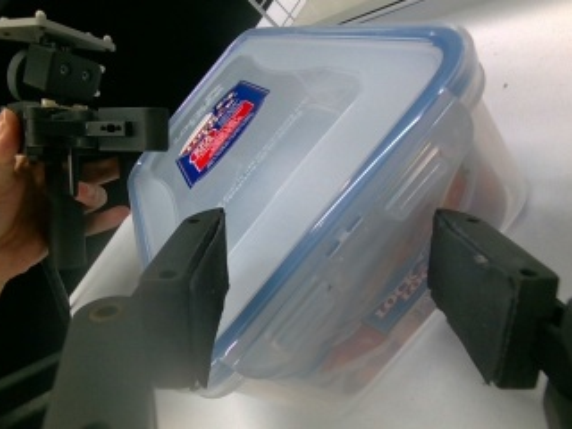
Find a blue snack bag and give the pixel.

not in the image

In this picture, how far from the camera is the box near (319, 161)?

112 mm

